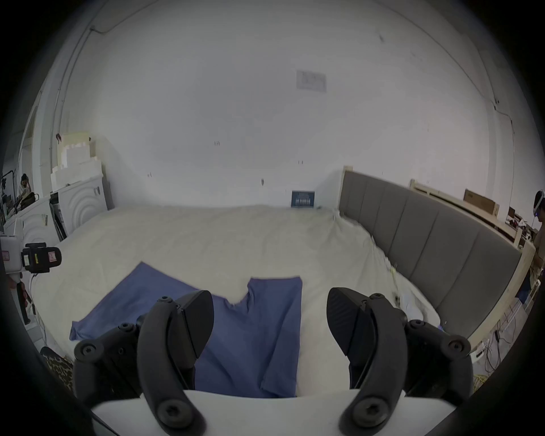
Question: What's the distance from my viewpoint to the surface at (320, 352)?
Answer: 272 mm

Question: Which of the surface at (189, 96) and the surface at (142, 174) is the camera farther from?
Answer: The surface at (142, 174)

Question: What's the z-distance of the surface at (269, 239) from the camera?
Answer: 727 mm

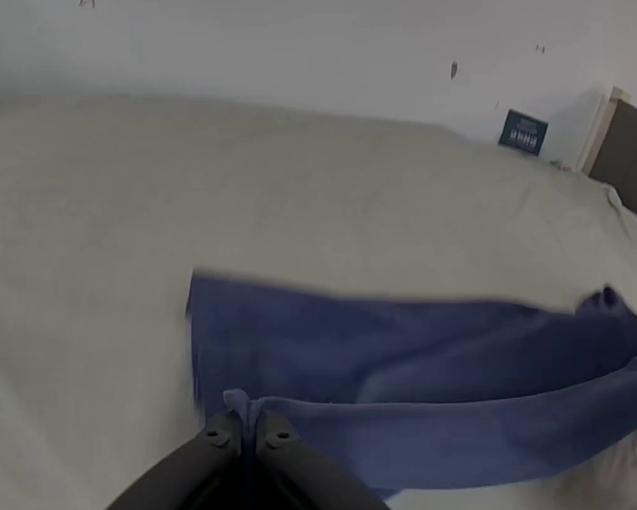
Question: What's the distance from my viewpoint to the surface at (77, 169)?
Answer: 414 mm

Question: Which of the surface at (280, 383) and the surface at (183, 4) is the camera farther from?
Answer: The surface at (183, 4)

Question: What's the z-distance of the surface at (522, 122) from the camera?
Answer: 982 mm

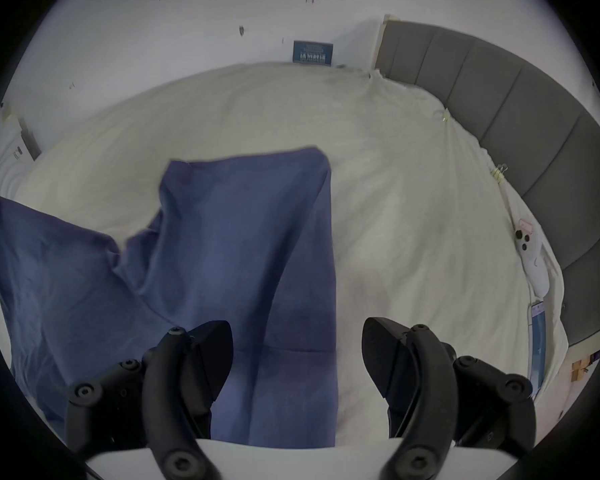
Question: What's the distance from my viewpoint to the surface at (390, 201)?
Answer: 173 mm

Question: Which of the surface at (281, 213) and the surface at (232, 342) is the camera farther from?
Answer: The surface at (281, 213)

Question: What's the z-distance of the surface at (410, 352) from the camera?
Answer: 63 mm

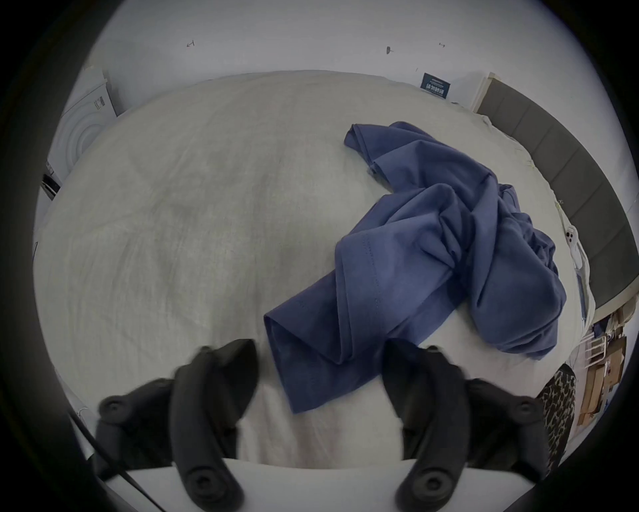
Question: What's the distance from my viewpoint to the surface at (292, 392)?
Answer: 92 mm

Question: Which of the surface at (442, 226) and the surface at (366, 301) is the camera farther from?
Answer: The surface at (442, 226)

Question: What's the z-distance of the surface at (310, 240) from the camera?
Answer: 144 mm

